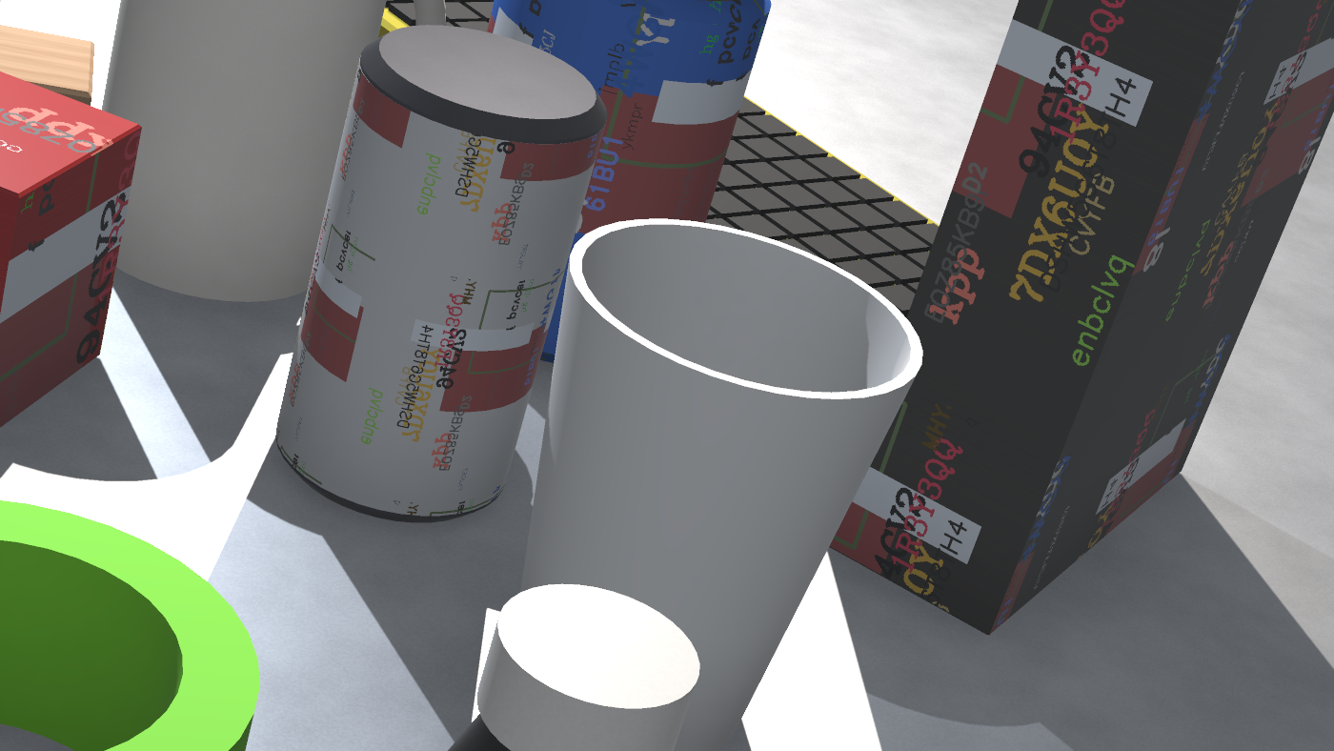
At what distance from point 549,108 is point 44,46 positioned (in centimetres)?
24.3

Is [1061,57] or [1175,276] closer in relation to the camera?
[1061,57]

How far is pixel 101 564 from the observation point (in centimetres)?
51.5

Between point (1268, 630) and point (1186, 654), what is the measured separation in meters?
0.041

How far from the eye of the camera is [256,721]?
56.1 centimetres

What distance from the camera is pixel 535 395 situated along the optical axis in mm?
740

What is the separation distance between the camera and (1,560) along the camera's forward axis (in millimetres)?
516

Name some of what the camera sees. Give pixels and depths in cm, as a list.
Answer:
- can (436, 271): 61.6 cm

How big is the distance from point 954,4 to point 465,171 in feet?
2.240

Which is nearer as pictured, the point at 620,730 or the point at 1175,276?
the point at 620,730

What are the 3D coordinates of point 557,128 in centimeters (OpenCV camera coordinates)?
(-2.8, -6.3, 60.9)

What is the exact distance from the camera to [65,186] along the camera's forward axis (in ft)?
2.047

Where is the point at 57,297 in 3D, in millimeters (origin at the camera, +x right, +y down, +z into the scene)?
(-164, -21, 646)

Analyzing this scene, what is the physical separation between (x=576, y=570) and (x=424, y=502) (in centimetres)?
9.3

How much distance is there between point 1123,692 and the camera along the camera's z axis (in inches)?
26.74

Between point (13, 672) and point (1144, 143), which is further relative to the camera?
point (1144, 143)

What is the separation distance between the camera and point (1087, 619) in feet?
2.330

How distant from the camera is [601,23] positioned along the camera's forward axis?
707mm
